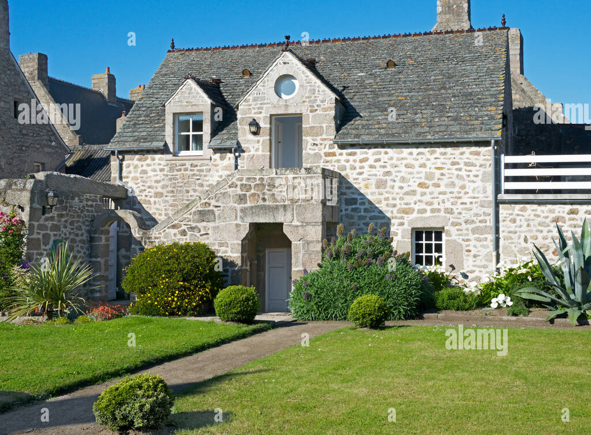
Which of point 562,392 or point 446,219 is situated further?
point 446,219

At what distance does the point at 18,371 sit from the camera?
7921 millimetres

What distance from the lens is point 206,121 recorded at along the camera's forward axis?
57.9 feet

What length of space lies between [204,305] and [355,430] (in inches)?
332

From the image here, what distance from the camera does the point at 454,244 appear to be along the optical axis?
602 inches

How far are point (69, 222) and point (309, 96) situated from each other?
6.83 m

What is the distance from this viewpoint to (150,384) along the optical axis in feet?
18.6

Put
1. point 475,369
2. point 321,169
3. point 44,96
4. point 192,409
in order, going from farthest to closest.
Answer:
1. point 44,96
2. point 321,169
3. point 475,369
4. point 192,409

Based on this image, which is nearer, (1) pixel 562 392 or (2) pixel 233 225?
(1) pixel 562 392

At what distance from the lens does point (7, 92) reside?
20.4 meters

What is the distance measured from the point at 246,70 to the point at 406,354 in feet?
41.5

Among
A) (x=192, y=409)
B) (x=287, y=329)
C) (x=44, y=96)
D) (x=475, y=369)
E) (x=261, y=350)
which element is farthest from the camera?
(x=44, y=96)

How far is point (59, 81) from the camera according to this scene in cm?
2894

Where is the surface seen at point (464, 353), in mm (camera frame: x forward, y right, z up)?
(8994, 2446, -1960)

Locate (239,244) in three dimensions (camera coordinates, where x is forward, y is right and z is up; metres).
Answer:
(14.28, -1.27, -0.61)

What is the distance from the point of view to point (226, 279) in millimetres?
14366

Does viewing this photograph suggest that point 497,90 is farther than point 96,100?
No

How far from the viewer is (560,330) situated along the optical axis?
1074 centimetres

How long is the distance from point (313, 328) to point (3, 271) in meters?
6.65

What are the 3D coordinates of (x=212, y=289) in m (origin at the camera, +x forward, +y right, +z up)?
(13.63, -1.80, -1.57)

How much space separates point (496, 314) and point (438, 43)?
9.09 m

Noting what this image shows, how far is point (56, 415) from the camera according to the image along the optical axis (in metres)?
6.24

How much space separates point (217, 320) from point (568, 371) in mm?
6792
